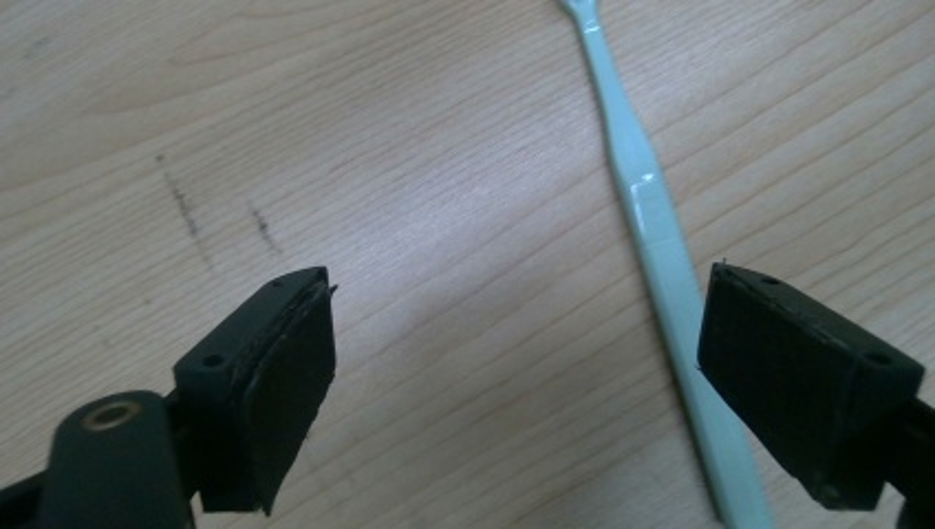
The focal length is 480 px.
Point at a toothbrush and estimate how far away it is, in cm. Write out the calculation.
Position in the image: (664, 245)
Edge pixels: (645, 271), (689, 257)
Apparent size = √((689 - 645)² + (271 - 257)²) = 46 px
True size ≈ 1.3 cm
Distance = focal length · true size / apparent size = 480 · 1.3 / 46 = 13.6 cm
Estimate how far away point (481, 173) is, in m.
0.144
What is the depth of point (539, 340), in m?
0.140
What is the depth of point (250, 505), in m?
0.068
